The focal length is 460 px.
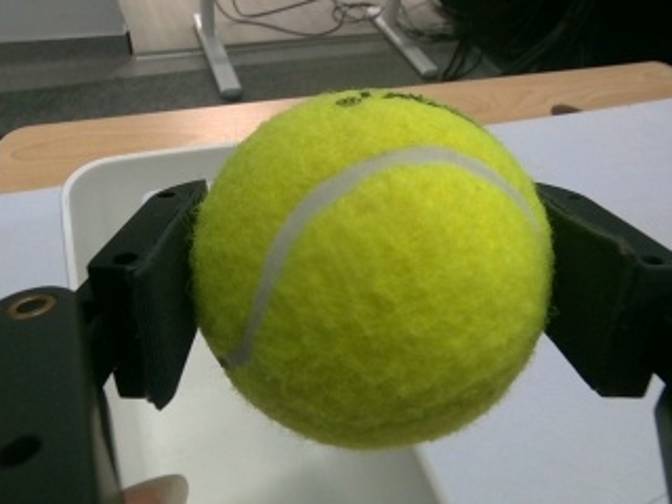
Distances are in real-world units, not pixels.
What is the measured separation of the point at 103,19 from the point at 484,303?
1.825 metres

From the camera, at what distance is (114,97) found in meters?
1.456

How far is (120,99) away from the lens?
57.34 inches

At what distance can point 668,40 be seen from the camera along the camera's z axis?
1266mm

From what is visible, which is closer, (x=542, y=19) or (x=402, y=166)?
(x=402, y=166)

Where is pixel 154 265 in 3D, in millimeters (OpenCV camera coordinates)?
(-30, 2, 74)

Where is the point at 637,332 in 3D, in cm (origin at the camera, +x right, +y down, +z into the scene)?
(4.9, 1.3, 7.4)

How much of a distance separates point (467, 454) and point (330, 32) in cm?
206.4

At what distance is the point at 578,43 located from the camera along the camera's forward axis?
149.3 centimetres

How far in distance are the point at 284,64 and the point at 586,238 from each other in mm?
1864

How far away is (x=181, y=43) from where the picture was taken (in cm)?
172.3

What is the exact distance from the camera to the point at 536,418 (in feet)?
0.826

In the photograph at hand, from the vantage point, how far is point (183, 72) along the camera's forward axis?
160.9 centimetres

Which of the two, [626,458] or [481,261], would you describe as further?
[626,458]

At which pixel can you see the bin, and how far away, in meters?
[101, 190], 0.207 meters

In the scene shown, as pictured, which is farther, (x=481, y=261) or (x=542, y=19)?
(x=542, y=19)

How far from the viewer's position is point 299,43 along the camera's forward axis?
1.895 meters

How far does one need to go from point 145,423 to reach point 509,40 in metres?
1.959
